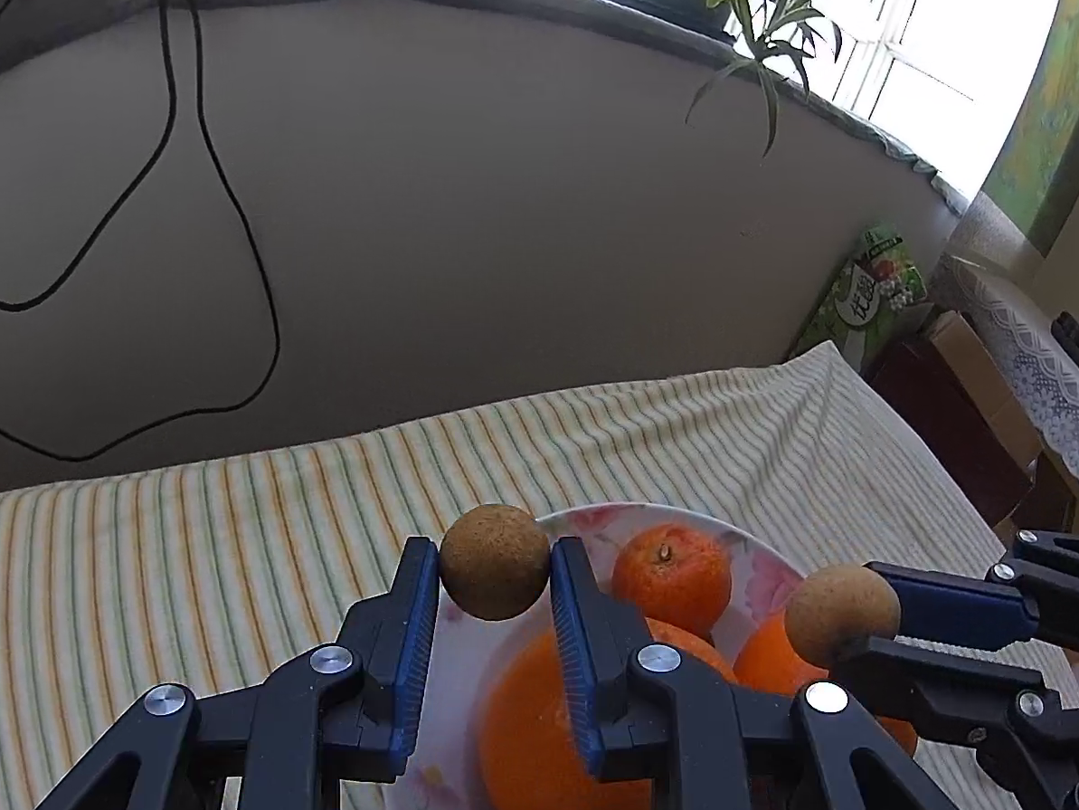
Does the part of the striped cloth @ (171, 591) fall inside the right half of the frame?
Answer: no
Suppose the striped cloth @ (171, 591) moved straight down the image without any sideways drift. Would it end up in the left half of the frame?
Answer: yes
